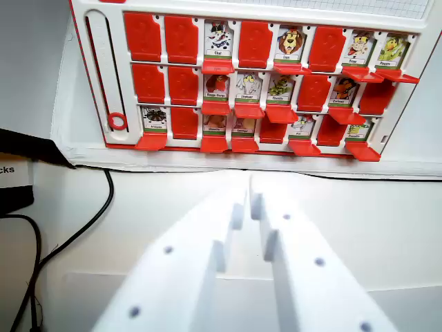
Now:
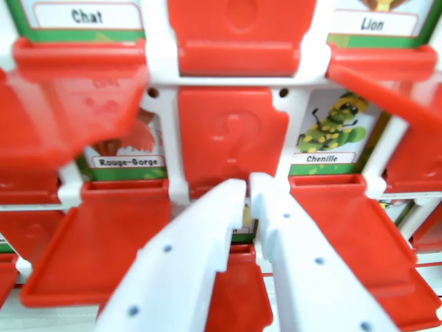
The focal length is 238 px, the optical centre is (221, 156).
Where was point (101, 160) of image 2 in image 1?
[207, 93]
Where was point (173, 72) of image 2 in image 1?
[237, 66]
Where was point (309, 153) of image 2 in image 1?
[273, 96]
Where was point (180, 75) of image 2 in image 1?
[238, 67]
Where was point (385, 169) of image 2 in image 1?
[296, 101]
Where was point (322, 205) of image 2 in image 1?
[275, 110]
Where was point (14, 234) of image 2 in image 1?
[174, 117]
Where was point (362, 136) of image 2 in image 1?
[289, 90]
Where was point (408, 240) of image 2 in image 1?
[316, 140]
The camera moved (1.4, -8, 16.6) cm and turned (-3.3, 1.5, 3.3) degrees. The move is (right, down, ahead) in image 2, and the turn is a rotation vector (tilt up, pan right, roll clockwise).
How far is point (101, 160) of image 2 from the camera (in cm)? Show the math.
In image 1: (207, 93)
Lens distortion: small
Without the rotation = (207, 93) rotated by (3.3, -1.5, -3.3) degrees = (196, 79)
Parallax in x = 196 - 101 = 95 px
Pixels from centre = 196 - 221 = -25 px
Depth = (focal length * move right - pixels from centre * move ahead) / parallax = (238 * 1.4 - (-25) * 16.6) / 95 = (333.2 - (-415)) / 95 = 748.2 / 95 = 7.9 cm
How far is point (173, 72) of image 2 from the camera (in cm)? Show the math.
In image 1: (237, 66)
Lens distortion: small
Without the rotation = (237, 66) rotated by (3.3, -1.5, -3.3) degrees = (225, 49)
Parallax in x = 225 - 173 = 52 px
Pixels from centre = 225 - 221 = 4 px
Depth = (focal length * move right - pixels from centre * move ahead) / parallax = (238 * 1.4 - 4 * 16.6) / 52 = (333.2 - 66.4) / 52 = 266.8 / 52 = 5.1 cm
